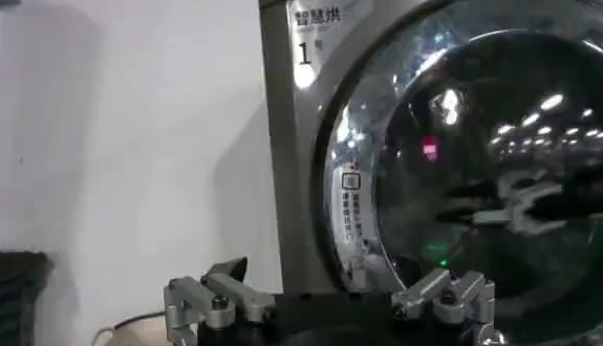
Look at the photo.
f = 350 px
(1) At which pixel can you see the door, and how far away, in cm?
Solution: (478, 164), 52.4 cm
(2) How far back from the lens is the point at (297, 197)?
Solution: roughly 52.9 cm
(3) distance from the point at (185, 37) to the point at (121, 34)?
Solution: roughly 24.6 cm
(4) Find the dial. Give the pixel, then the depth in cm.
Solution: not in the image
